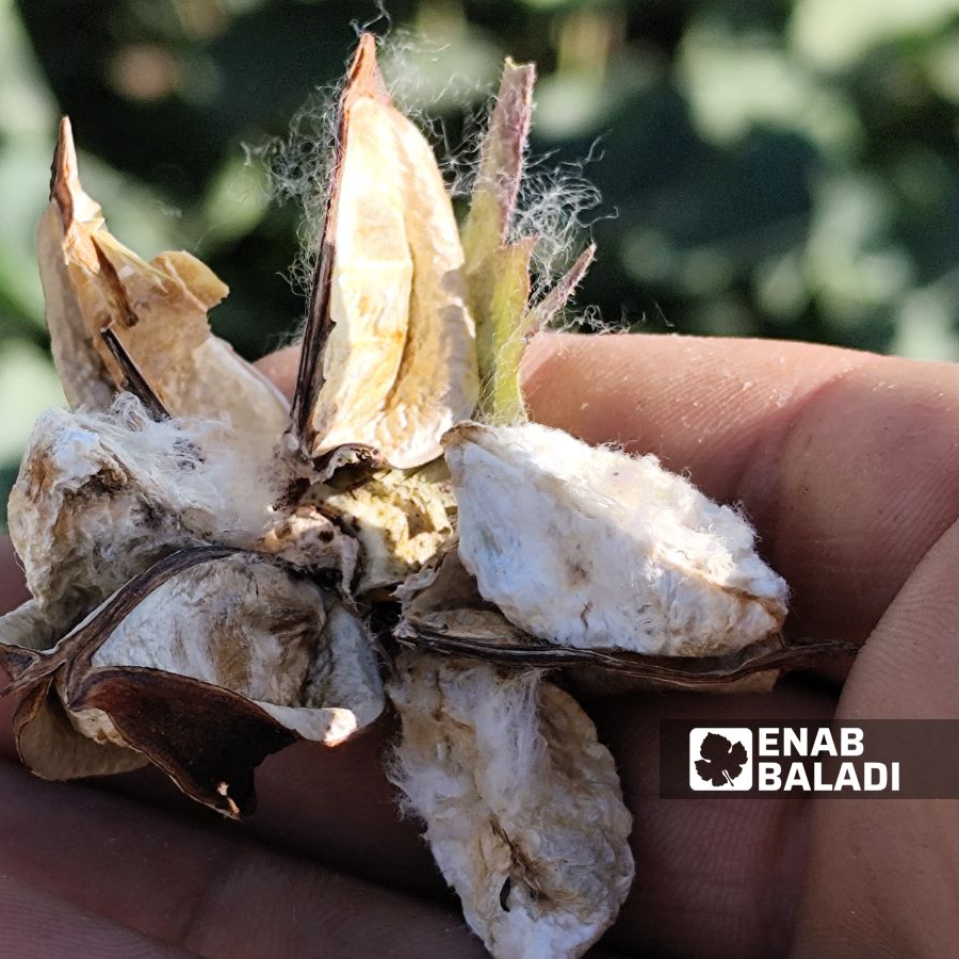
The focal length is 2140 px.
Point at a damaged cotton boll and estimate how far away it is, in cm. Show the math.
Location: (192, 675)
Endpoints: (10, 687), (374, 655)
Span in pixels = √((374 − 10)² + (687 − 655)²) = 365 px
True span ≈ 2.9 cm
Distance = focal length × true span ÷ span in pixels = 2140 × 2.9 ÷ 365 = 17.0 cm
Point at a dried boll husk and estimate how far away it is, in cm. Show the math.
Location: (586, 668)
Endpoints: (401, 611), (851, 649)
Span in pixels = √((851 − 401)² + (649 − 611)²) = 452 px
True span ≈ 3.6 cm
Distance = focal length × true span ÷ span in pixels = 2140 × 3.6 ÷ 452 = 17.0 cm
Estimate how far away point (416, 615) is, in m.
0.173
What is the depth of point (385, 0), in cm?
25.9
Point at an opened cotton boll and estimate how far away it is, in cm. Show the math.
Location: (605, 546)
Endpoints: (445, 459), (778, 626)
Span in pixels = √((778 − 445)² + (626 − 459)²) = 373 px
True span ≈ 2.9 cm
Distance = focal length × true span ÷ span in pixels = 2140 × 2.9 ÷ 373 = 16.6 cm
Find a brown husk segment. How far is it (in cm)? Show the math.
Location: (385, 291)
Endpoints: (369, 35), (385, 464)
Span in pixels = √((385 − 369)² + (464 − 35)²) = 429 px
True span ≈ 3.6 cm
Distance = focal length × true span ÷ span in pixels = 2140 × 3.6 ÷ 429 = 18.0 cm
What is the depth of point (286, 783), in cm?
20.0
